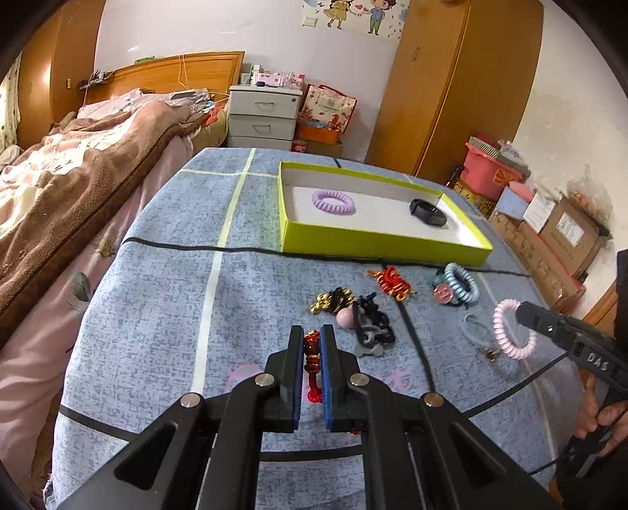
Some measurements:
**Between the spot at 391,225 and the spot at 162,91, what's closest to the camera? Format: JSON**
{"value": "spot at 391,225"}

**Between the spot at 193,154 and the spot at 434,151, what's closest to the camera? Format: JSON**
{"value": "spot at 193,154"}

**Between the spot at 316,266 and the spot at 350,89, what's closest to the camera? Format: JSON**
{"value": "spot at 316,266"}

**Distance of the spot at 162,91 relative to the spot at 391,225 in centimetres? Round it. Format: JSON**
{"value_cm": 187}

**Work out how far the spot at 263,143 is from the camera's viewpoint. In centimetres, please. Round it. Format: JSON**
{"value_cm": 123}

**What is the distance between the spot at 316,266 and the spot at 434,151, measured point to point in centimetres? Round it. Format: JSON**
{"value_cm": 111}

